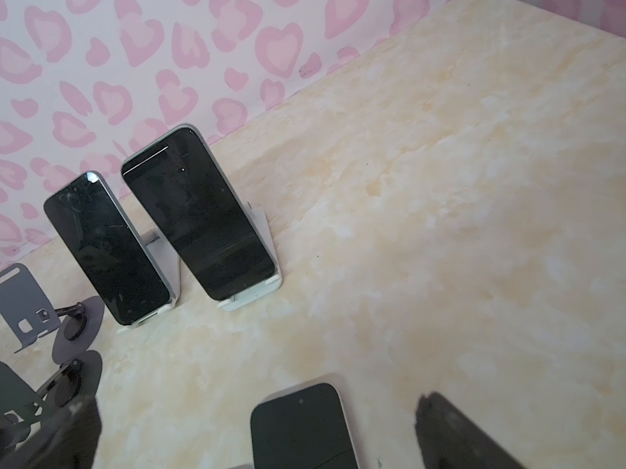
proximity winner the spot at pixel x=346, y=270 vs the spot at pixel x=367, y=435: the spot at pixel x=367, y=435
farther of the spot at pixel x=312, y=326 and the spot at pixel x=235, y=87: the spot at pixel x=235, y=87
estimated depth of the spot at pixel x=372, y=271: 29 cm
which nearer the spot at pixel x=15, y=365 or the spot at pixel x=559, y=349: the spot at pixel x=559, y=349
